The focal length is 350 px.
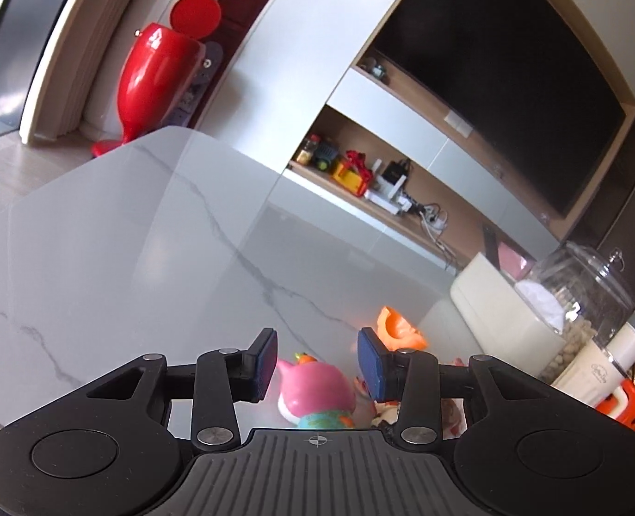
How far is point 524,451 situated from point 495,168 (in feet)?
6.598

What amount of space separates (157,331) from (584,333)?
669 mm

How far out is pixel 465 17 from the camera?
4.170 feet

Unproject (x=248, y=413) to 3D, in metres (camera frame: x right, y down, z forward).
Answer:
(-0.041, 0.092, 0.190)

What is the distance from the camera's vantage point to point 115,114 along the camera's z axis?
3.683 feet

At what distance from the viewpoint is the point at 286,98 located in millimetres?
1350

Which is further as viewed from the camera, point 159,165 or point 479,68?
point 479,68

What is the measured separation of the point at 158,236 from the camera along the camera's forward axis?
277mm

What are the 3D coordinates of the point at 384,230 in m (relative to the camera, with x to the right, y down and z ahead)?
(0.323, -0.134, 1.661)

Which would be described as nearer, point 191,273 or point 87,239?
point 87,239

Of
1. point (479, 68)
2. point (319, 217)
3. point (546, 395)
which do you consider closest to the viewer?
point (546, 395)

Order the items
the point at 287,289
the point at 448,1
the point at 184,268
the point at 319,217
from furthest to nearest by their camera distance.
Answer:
the point at 448,1
the point at 319,217
the point at 287,289
the point at 184,268

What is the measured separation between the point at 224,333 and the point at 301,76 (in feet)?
4.417

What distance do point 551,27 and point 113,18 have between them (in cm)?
215.4

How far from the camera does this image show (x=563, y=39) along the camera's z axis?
51.65 inches

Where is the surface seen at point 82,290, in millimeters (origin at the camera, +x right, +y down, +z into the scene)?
(-148, 21, 182)

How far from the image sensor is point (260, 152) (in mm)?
1457

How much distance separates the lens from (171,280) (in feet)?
0.806

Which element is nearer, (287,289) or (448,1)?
(287,289)

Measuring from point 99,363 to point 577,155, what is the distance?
95.20 inches

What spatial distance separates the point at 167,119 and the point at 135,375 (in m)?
1.561

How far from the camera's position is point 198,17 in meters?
0.987

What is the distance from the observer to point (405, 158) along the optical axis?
5.979 feet
